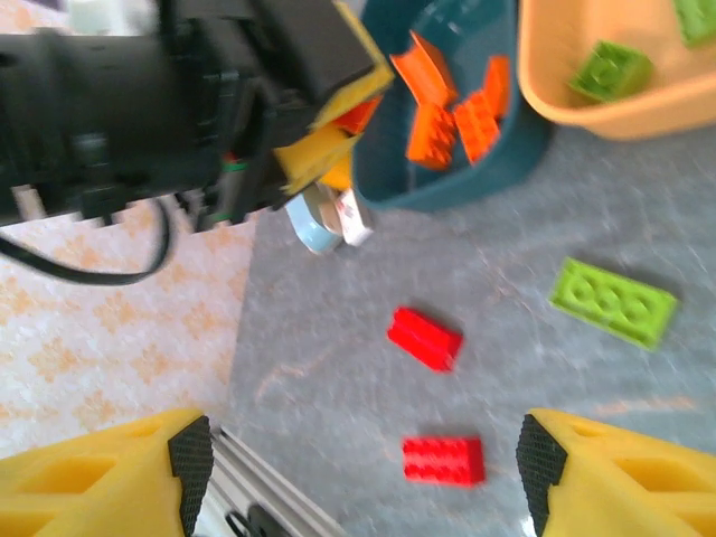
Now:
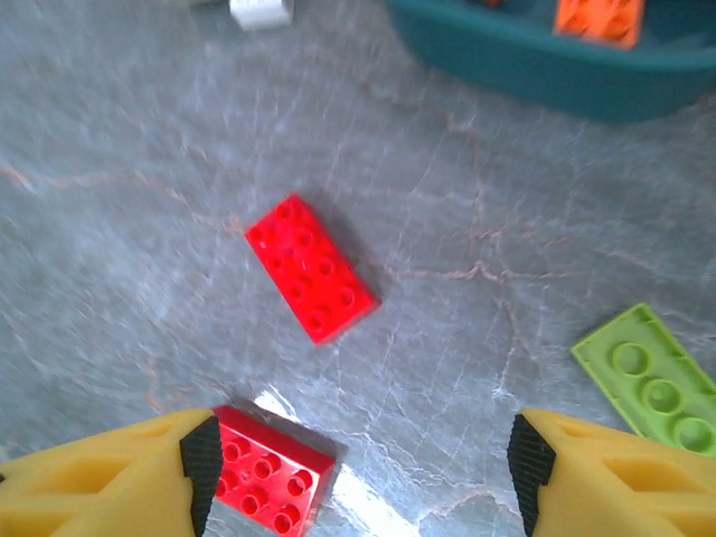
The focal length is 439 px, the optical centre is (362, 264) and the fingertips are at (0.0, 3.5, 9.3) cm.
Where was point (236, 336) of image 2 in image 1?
[410, 395]
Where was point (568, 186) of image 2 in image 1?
[519, 224]
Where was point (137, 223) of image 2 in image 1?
[348, 364]
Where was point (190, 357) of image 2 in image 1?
[394, 419]
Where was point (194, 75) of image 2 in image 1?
[346, 279]
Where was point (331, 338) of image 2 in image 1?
[451, 369]
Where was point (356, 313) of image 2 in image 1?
[456, 350]
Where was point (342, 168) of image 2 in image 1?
[420, 281]
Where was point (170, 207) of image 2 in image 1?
[359, 348]
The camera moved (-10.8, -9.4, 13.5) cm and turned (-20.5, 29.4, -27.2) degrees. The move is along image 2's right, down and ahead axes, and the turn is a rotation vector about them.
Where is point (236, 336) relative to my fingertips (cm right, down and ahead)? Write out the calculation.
Same point in image 1: (410, 395)
Lens distortion: small
With the camera's turn undone = (410, 395) rotated by (20.5, -29.4, 27.2) degrees = (150, 193)
Parallax in y = 193 - 336 = -143 px
Pixels from centre = 193 - 264 = -71 px
Depth = (focal length * move down - pixels from centre * move ahead) / parallax = (439 * (-9.4) - (-71) * 13.5) / (-143) = (-4126.6 - (-958.5)) / (-143) = -3168.1 / (-143) = 22.2 cm
Right of the camera = (x - centre x) * depth / focal length = (236 - 362) * 22.2 / 439 = -6.4 cm
Down from the camera = (y - centre y) * depth / focal length = (336 - 264) * 22.2 / 439 = 3.6 cm
Offset = (right, down, depth) - fingertips = (-6.4, 3.6, 22.2) - (0.0, 3.5, 9.3) = (-6.4, 0.1, 12.9) cm
If I closed now, would that point be between the fingertips? no
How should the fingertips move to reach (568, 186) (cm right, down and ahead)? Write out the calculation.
Same point in image 1: (519, 224)
Lens distortion: small
With the camera's turn undone = (519, 224) rotated by (20.5, -29.4, 27.2) degrees = (335, 90)
Parallax in x = 335 - 568 = -233 px
Pixels from centre = 335 - 362 = -27 px
Depth = (focal length * move right - pixels from centre * move ahead) / parallax = (439 * (-10.8) - (-27) * 13.5) / (-233) = (-4741.2 - (-364.5)) / (-233) = -4376.7 / (-233) = 18.8 cm
Right of the camera = (x - centre x) * depth / focal length = (568 - 362) * 18.8 / 439 = 8.8 cm
Down from the camera = (y - centre y) * depth / focal length = (186 - 264) * 18.8 / 439 = -3.3 cm
Offset = (right, down, depth) - fingertips = (8.8, -3.3, 18.8) - (0.0, 3.5, 9.3) = (8.8, -6.8, 9.5) cm
If I closed now, would that point be between the fingertips? no
